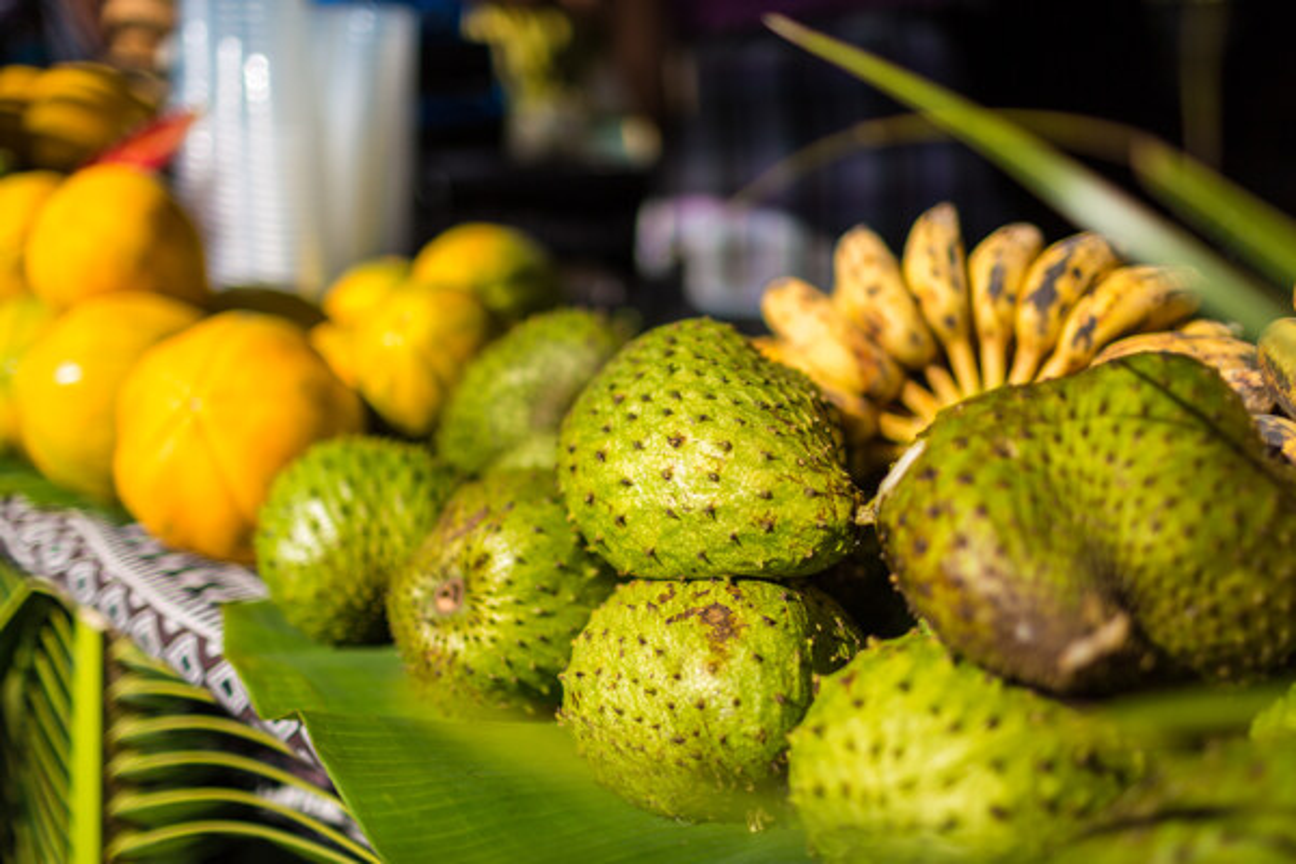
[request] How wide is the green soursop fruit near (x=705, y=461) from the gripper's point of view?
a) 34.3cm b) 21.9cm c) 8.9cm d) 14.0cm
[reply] d) 14.0cm
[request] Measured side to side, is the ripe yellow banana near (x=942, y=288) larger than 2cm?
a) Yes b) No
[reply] a) Yes
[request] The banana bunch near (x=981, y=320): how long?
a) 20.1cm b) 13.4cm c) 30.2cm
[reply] c) 30.2cm
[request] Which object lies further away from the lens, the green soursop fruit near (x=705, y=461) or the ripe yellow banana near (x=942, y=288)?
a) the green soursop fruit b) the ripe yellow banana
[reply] b) the ripe yellow banana
